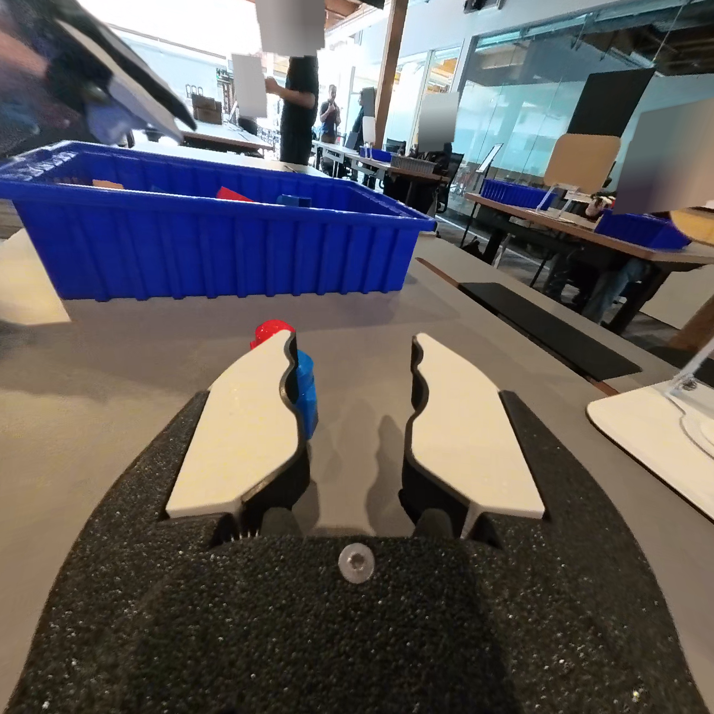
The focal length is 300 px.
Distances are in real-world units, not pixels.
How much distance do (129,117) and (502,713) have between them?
0.397 m

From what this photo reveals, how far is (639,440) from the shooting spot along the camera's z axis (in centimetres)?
25.4

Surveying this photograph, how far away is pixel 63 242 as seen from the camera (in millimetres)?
254

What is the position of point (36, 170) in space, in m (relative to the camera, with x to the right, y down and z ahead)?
(-0.296, -0.173, 0.277)

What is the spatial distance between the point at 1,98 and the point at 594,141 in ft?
6.658

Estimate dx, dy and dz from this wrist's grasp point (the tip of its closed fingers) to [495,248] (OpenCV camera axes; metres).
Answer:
(1.074, -0.828, 2.172)

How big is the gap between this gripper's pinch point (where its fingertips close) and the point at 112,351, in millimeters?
216

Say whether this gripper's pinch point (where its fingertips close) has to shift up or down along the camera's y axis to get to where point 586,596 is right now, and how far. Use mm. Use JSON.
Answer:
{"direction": "down", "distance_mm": 48}

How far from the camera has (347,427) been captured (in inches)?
8.52

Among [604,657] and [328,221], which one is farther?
[328,221]

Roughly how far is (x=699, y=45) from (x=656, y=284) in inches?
119.29

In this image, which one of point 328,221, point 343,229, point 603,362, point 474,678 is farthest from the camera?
point 603,362

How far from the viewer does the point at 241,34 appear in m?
4.685

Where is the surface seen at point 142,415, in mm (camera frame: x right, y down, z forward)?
(-139, 38, 195)

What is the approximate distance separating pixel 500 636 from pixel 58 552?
183 millimetres

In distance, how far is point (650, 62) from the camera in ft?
9.569

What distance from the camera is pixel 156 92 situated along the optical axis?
11.62 inches

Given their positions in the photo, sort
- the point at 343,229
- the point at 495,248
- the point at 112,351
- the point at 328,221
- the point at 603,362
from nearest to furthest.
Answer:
1. the point at 112,351
2. the point at 328,221
3. the point at 343,229
4. the point at 603,362
5. the point at 495,248

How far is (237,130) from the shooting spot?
130.65 inches

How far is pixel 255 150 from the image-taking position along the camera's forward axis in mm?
2486

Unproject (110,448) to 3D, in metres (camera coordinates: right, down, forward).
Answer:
(-0.143, 0.053, 0.174)

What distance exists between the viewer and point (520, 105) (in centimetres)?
399.3

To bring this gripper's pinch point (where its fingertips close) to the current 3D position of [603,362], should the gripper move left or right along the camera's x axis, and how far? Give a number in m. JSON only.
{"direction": "right", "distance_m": 0.303}

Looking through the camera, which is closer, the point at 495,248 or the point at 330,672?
the point at 330,672

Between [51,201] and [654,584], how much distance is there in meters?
0.369

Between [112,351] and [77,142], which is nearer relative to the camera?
[112,351]

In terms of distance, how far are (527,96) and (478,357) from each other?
5.339m
